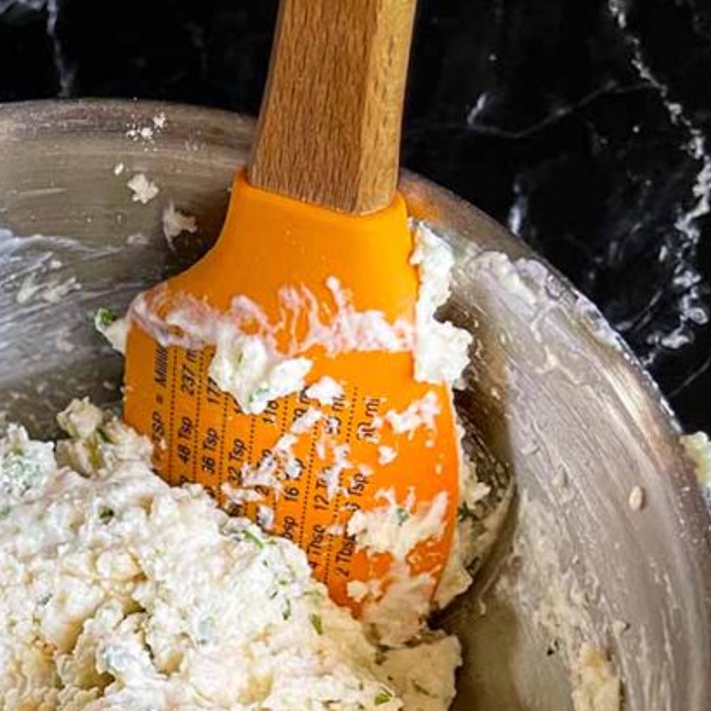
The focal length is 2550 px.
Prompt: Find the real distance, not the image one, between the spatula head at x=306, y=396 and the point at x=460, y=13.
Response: Roughly 126 mm.

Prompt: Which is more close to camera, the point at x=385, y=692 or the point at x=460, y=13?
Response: The point at x=385, y=692.

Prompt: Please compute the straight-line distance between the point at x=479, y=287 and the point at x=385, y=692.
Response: Roughly 71 mm.

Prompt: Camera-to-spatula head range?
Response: Roughly 431 mm.

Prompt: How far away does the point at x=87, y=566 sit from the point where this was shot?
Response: Roughly 441 mm.

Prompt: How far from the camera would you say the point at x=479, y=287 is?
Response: Roughly 421 mm.

